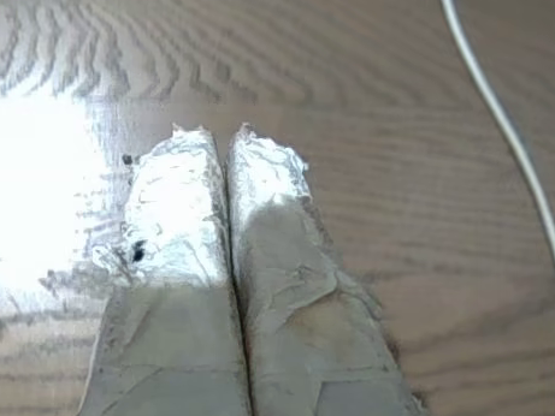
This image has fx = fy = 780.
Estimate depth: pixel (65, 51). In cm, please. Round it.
Approx. 60 cm.
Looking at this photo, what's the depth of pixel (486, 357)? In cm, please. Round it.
Approx. 63 cm.
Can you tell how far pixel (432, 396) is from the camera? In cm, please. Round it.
Approx. 62 cm.
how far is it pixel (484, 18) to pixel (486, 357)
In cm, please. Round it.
Approx. 26 cm.
